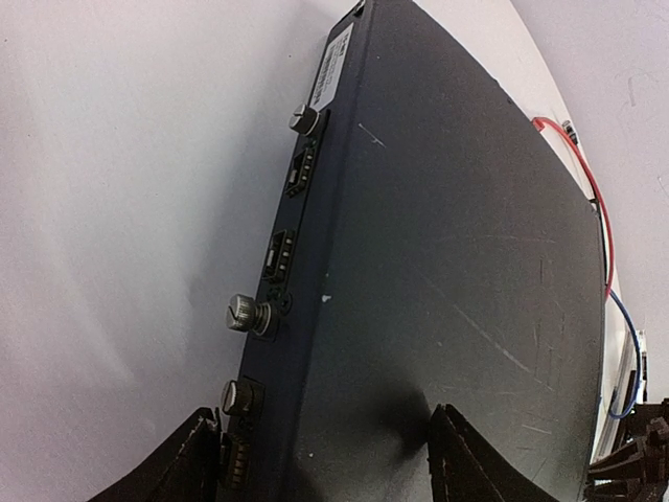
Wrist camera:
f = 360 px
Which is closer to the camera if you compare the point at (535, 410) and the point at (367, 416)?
The point at (367, 416).

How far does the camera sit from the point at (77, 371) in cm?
Approximately 8.3 cm.

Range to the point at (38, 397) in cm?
Approximately 7.4 cm.

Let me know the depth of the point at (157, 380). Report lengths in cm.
Approximately 9.6 cm.

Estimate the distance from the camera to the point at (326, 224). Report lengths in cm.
Approximately 9.0 cm.

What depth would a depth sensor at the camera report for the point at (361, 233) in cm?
Approximately 9.3 cm.

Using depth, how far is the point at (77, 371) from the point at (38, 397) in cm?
Approximately 1.6 cm.

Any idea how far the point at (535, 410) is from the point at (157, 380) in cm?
Approximately 15.9 cm.

